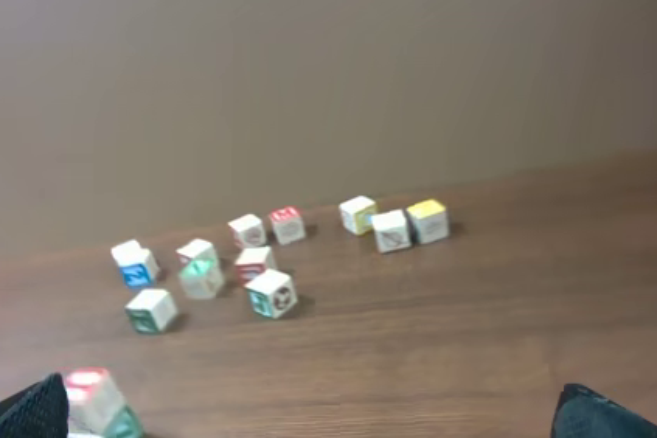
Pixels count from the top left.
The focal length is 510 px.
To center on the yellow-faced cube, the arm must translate right.
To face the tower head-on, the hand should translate 0.141 m left and 0.178 m down.
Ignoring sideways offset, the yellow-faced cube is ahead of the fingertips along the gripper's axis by 0.377 m.
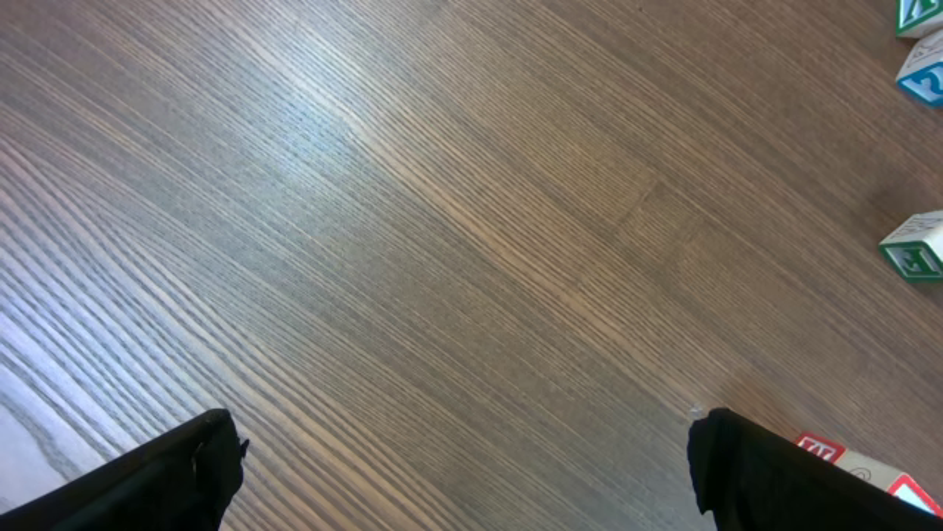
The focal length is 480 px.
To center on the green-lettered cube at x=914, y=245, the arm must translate right.
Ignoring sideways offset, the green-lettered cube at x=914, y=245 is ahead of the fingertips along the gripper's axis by 0.180 m.
